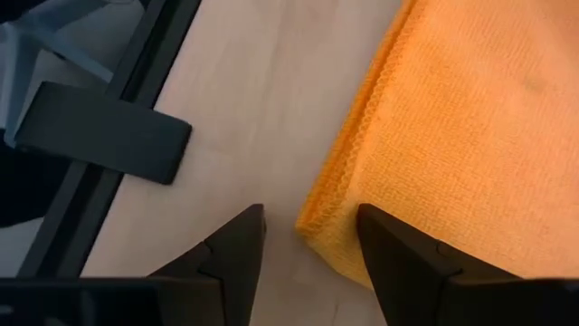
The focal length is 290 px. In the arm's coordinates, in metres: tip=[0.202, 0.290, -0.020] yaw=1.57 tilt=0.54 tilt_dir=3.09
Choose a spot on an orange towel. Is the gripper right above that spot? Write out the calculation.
Orange towel: pixel (455, 153)
Going straight down, the gripper lands at: (316, 214)
Error right in the picture: about 0.055 m
Error up in the picture: about 0.023 m
Picture right, in the arm's axes = (cos(yaw), sin(yaw)) = (cos(1.57), sin(1.57)) = (0.001, 1.000)
Picture up, in the arm's axes = (-sin(yaw), cos(yaw)) = (-1.000, 0.001)
Move = error right * picture right + error up * picture up = 0.055 * (0.001, 1.000) + 0.023 * (-1.000, 0.001) = (-0.023, 0.055) m
Goal = tip + move = (0.202, 0.290) + (-0.023, 0.055) = (0.179, 0.345) m
Length of the move = sqrt((-0.023)^2 + 0.055^2) = 0.060 m
Lined up (within 0.02 m)? 0.060 >= 0.02, so no
